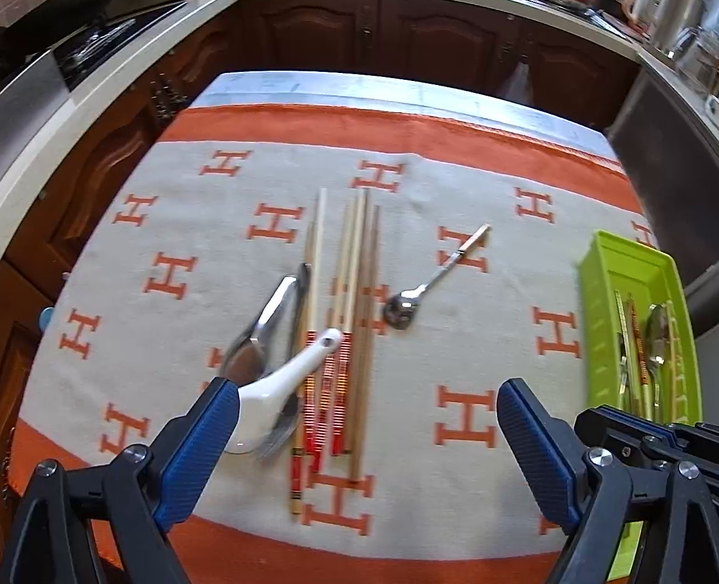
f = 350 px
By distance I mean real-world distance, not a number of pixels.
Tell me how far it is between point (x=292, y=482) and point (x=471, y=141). 0.406 meters.
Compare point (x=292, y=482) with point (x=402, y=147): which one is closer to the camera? Point (x=292, y=482).
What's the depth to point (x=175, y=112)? 0.537 meters.
